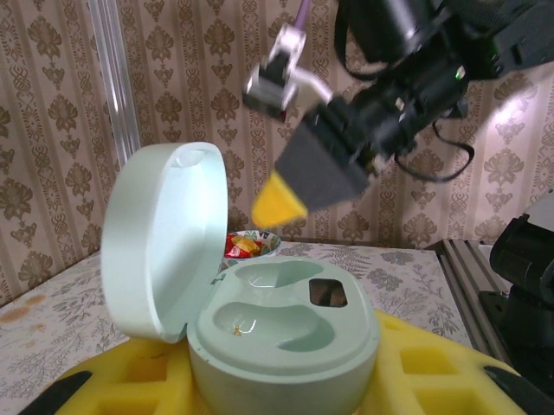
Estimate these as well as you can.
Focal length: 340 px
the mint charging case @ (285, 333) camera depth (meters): 0.065
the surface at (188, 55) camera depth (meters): 0.728
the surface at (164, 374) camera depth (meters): 0.065
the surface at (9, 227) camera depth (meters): 0.570
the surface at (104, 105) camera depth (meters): 0.764
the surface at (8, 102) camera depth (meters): 0.562
